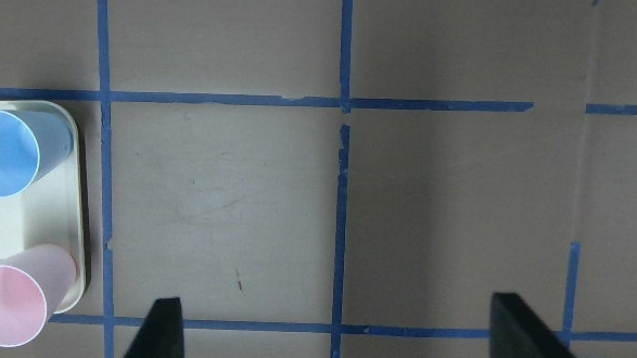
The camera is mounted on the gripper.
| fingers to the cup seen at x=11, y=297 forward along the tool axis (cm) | 29.8 |
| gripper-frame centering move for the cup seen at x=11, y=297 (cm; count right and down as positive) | [-28.3, 14.0] |
